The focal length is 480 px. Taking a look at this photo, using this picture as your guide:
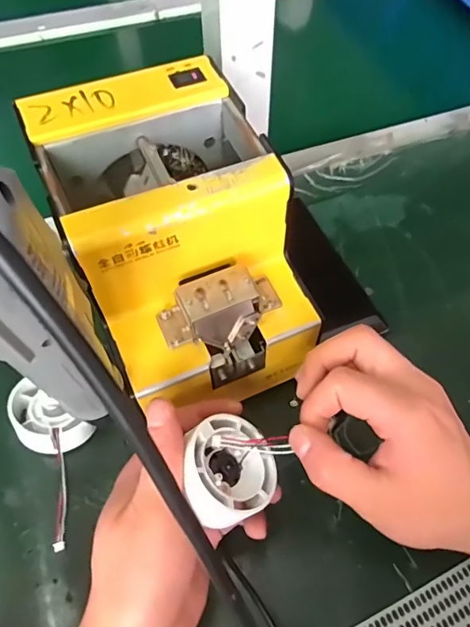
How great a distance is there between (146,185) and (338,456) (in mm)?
205

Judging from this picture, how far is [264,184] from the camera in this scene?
10.44 inches

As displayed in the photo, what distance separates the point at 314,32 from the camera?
3.153 feet

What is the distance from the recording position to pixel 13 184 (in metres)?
0.130

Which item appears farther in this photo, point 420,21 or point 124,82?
point 420,21

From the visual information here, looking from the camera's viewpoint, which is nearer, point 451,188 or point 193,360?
point 193,360

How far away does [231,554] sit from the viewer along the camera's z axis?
293mm

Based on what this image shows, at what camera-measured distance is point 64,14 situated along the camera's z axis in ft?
2.076

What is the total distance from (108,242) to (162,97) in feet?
0.365

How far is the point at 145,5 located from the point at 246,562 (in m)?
0.669

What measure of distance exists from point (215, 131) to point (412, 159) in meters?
0.241

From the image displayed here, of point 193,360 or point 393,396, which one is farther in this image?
point 193,360

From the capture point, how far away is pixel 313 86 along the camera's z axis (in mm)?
1042

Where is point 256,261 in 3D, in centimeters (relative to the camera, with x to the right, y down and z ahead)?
(1.5, -3.2, 30.7)

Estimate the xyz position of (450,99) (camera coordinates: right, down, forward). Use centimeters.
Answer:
(36.9, -36.1, 81.6)

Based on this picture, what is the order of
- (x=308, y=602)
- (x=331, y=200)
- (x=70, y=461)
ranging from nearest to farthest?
(x=308, y=602), (x=70, y=461), (x=331, y=200)

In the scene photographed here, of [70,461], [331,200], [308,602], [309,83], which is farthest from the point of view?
[309,83]

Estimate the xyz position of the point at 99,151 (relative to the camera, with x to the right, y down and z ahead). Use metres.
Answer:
(-0.080, -0.096, 0.302)

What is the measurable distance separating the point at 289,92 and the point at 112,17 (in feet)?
1.742

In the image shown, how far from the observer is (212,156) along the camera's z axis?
1.121 ft

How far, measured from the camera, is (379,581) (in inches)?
11.06

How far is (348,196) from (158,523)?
35.1 cm

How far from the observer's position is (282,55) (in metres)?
1.031
